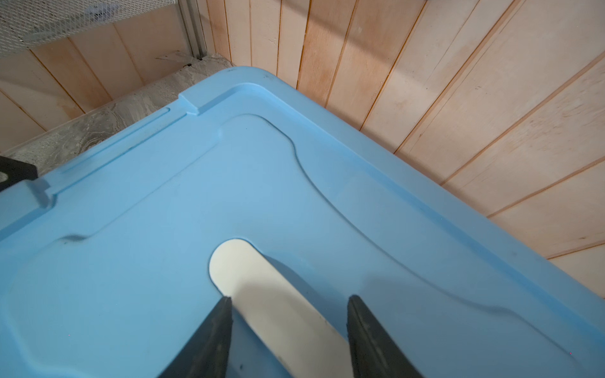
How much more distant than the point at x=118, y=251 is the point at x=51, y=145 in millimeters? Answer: Roughly 213mm.
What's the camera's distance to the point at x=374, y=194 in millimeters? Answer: I'd say 141mm.
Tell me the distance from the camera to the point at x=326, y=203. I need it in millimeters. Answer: Around 132mm.
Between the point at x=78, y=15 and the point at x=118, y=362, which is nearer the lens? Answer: The point at x=118, y=362 is the nearer one.
